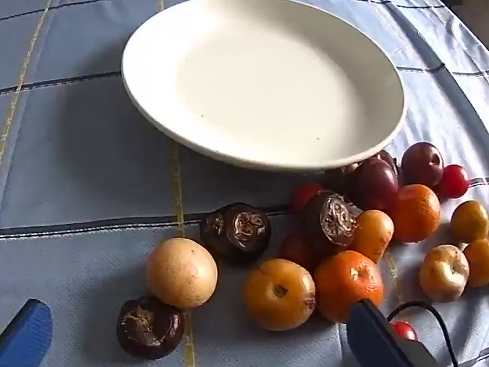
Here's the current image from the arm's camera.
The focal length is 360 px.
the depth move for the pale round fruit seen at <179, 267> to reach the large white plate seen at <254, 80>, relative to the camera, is farther
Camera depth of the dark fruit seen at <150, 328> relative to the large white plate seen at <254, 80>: closer.
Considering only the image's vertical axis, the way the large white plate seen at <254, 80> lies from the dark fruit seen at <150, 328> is up.
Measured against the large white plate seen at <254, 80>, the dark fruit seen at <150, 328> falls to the left in the image.
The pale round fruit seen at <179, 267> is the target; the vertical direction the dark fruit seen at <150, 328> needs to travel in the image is up.
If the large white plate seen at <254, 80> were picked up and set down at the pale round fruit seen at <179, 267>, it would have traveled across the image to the left.
